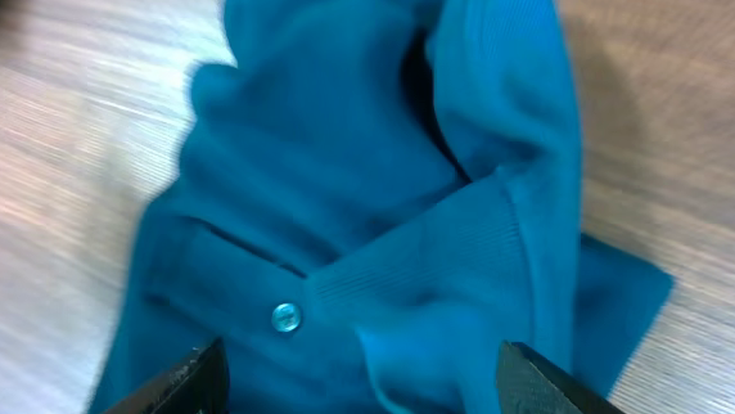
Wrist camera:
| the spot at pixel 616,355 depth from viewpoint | 16.7 cm. |
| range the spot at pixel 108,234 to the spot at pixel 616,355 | 28.6 cm. |
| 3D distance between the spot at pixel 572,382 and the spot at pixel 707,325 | 15.4 cm. |
